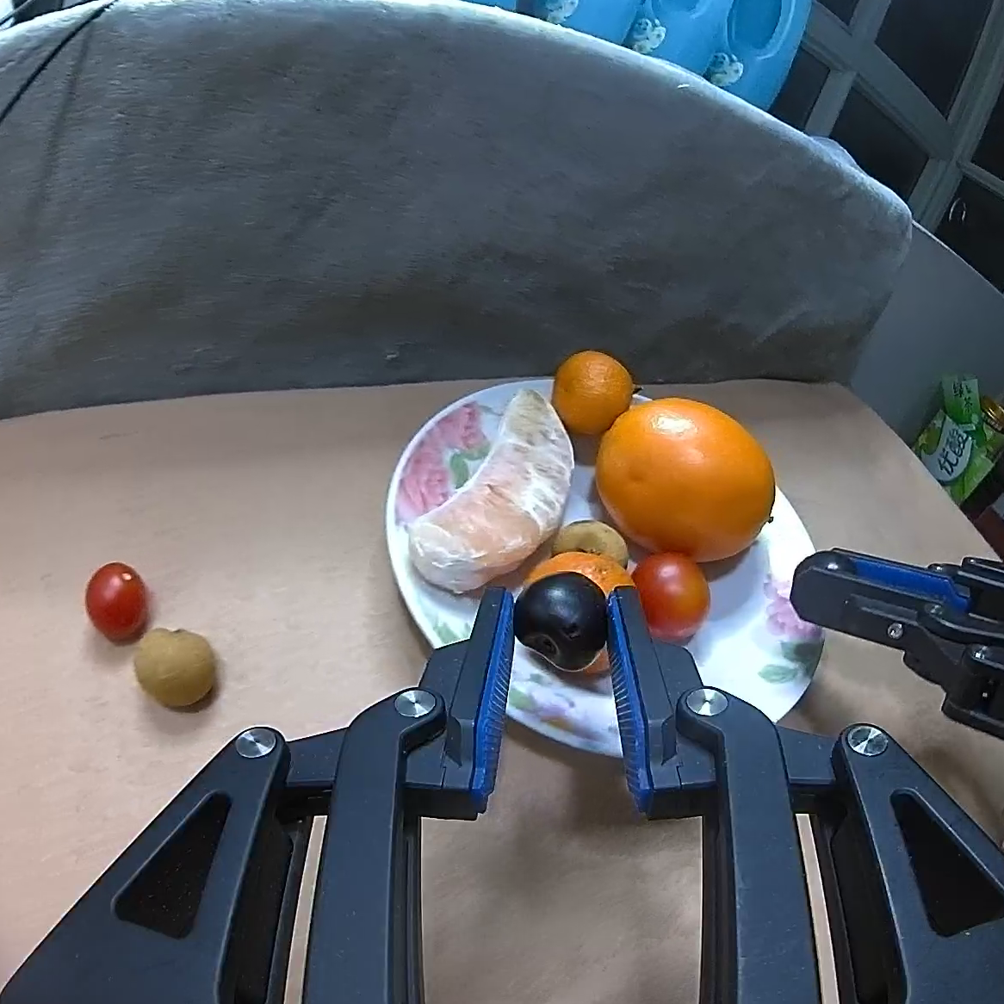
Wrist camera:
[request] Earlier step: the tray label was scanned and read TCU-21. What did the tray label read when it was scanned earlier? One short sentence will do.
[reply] The tray label read TCU-21.
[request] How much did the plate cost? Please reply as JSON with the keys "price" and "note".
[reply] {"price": null, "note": "The photo doesn't show what the plate cost."}
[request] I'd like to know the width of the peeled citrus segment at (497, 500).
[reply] 3.6 cm
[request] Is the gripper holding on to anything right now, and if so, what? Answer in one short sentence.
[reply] It has a small, round, black object between its fingers.
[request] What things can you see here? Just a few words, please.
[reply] Plate, assorted fruit, tomatoes, gripper, grey fabric
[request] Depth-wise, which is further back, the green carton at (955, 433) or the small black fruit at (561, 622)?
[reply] The green carton is farther.
